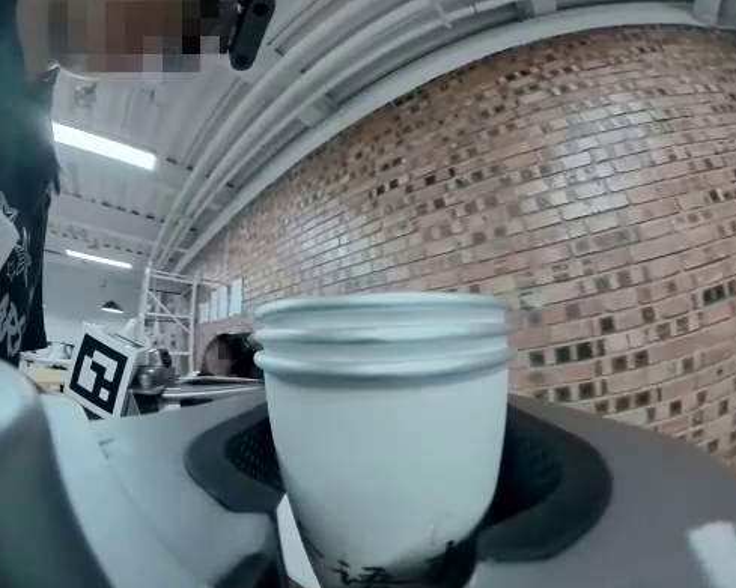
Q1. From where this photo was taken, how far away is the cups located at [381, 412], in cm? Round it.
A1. The camera is 6cm from the cups located at [381, 412].

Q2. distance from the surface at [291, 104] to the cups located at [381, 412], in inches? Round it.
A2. Around 72in.

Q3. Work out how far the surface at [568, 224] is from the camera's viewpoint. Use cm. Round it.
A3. Approximately 50cm.

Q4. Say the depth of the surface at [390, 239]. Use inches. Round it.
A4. 35in.

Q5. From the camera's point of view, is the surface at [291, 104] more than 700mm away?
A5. yes

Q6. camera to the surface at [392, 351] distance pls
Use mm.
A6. Maybe 58mm.

